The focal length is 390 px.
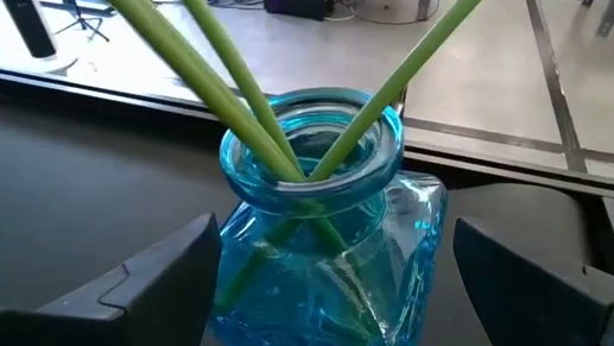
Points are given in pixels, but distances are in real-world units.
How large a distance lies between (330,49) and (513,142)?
52.46 inches

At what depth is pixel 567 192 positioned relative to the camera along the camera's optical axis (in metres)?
0.251

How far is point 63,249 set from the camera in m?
0.238

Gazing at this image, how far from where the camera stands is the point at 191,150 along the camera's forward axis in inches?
12.14

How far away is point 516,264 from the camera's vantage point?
0.264ft

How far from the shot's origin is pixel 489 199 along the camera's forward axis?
0.255 meters

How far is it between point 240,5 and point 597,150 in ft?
8.783

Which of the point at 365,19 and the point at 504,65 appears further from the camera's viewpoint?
the point at 365,19

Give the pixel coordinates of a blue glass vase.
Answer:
(317, 157)

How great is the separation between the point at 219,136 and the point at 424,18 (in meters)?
3.042

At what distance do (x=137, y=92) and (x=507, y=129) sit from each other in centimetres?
194.3

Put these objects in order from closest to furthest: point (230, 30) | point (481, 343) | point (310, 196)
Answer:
point (310, 196), point (481, 343), point (230, 30)

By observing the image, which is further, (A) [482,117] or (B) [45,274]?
(A) [482,117]

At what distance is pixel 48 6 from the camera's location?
9.427 feet

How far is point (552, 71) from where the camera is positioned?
2.321 metres

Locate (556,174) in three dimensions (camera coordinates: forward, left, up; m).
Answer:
(0.261, -0.171, -0.001)

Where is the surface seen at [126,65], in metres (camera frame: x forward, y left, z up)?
(2.327, 1.090, 0.646)

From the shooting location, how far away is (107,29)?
2.710 meters
